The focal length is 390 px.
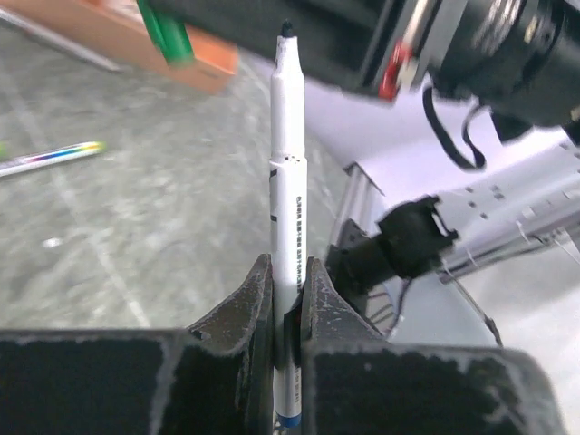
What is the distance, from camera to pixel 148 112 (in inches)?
16.16

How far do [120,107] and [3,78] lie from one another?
0.094m

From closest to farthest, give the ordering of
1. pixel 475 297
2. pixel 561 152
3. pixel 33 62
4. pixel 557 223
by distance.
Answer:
pixel 33 62 < pixel 561 152 < pixel 557 223 < pixel 475 297

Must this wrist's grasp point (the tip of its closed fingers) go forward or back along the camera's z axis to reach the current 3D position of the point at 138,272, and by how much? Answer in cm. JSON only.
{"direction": "forward", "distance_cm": 16.1}

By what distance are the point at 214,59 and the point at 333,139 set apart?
0.309 metres

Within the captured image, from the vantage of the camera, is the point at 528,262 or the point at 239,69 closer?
the point at 239,69

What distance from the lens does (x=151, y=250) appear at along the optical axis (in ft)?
1.080

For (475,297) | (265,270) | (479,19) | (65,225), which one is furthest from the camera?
(475,297)

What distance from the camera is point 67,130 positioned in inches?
12.95

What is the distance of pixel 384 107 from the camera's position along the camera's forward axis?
0.694 meters

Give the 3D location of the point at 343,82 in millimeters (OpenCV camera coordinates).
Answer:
(20, -51, 146)

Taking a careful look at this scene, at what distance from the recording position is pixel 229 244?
1.316 ft

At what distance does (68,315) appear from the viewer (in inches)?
10.17

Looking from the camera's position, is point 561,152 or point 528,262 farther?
point 528,262

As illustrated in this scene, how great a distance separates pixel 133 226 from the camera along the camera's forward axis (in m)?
0.329

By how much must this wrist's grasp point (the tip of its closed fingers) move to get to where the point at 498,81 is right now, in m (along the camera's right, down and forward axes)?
(0.094, -0.081, 0.025)

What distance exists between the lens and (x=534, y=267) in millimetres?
986

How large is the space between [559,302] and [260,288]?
1200 millimetres

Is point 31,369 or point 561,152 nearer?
point 31,369

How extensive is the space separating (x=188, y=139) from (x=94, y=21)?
0.445 feet

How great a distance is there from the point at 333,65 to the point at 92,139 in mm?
274

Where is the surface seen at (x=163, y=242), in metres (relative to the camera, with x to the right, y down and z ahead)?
(-0.108, 0.022, 0.342)

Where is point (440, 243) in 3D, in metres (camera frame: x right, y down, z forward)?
(0.174, 0.030, 0.442)

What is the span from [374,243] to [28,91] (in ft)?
1.266

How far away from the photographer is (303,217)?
10.6 cm

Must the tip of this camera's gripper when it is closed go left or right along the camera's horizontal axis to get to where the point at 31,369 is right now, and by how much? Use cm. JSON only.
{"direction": "left", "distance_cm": 2.4}

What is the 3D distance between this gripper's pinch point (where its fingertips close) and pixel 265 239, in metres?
0.299
